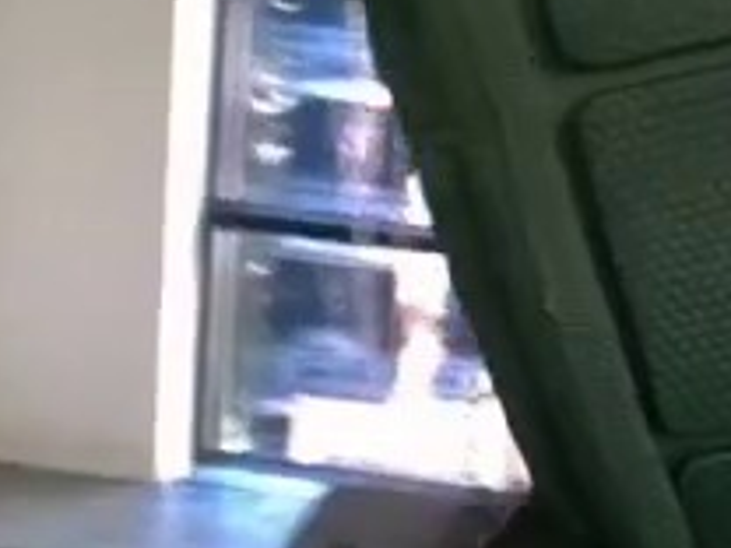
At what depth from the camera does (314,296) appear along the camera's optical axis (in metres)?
3.58

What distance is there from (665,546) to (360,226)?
3.48m

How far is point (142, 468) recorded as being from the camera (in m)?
3.57

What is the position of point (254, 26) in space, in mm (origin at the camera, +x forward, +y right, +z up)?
(3568, -310, 738)

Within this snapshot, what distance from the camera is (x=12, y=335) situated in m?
3.59

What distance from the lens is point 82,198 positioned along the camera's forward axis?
3461 millimetres

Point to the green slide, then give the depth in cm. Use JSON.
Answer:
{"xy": [697, 490], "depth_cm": 7.9}

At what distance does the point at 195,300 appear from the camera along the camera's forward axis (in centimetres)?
361.4

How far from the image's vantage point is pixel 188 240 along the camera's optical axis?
3.55m

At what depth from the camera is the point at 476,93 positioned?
0.07 m

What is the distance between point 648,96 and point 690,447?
0.083ft

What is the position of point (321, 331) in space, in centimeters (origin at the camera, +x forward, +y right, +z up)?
(358.3, -11.7, -17.8)

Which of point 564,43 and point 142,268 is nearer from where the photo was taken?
point 564,43

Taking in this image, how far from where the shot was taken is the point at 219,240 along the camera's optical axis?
3651mm

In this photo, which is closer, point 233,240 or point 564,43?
point 564,43

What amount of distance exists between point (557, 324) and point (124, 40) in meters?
3.42

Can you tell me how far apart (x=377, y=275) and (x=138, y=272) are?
676mm
